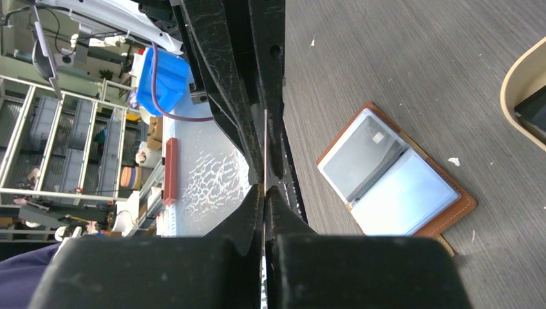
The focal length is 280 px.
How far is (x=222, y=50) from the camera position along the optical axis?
0.160 m

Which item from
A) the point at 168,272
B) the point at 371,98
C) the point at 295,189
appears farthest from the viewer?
the point at 295,189

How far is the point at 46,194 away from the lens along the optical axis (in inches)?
126.18

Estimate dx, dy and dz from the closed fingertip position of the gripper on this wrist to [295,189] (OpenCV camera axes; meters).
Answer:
(0.041, 0.028, 0.257)

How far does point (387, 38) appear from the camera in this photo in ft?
1.066

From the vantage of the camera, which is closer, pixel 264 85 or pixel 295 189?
pixel 264 85

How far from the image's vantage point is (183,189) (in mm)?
755

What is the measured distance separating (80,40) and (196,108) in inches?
15.41

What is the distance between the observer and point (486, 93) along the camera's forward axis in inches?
9.27

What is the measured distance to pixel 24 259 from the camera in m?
0.904

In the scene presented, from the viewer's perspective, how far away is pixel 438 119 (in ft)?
0.863

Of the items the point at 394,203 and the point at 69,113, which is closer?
the point at 394,203

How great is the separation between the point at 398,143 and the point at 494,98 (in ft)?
0.274

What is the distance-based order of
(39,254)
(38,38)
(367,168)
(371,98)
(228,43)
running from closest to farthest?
(228,43) → (367,168) → (371,98) → (38,38) → (39,254)

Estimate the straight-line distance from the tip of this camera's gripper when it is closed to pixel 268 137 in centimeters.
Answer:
4.1

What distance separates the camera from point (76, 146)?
3.711 metres

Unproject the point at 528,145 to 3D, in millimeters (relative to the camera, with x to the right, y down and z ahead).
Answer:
(196, -10, 208)

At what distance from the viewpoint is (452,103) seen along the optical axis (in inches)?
10.07

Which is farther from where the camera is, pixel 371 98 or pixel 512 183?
pixel 371 98

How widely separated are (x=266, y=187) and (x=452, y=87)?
0.706 ft

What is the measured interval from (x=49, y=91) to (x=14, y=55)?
0.579m

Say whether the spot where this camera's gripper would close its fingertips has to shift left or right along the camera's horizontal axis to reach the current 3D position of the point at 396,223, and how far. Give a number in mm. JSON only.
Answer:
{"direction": "right", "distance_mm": 124}

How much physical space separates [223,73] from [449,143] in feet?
0.702

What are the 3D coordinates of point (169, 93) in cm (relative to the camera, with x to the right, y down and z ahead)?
(-31.5, -20.3, 87.7)

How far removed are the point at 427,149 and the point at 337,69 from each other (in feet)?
0.559

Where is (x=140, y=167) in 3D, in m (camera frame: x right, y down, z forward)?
(-1.621, 0.114, 3.490)

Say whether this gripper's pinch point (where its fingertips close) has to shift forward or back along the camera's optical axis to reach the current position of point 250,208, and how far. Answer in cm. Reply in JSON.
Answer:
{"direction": "back", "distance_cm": 4.2}
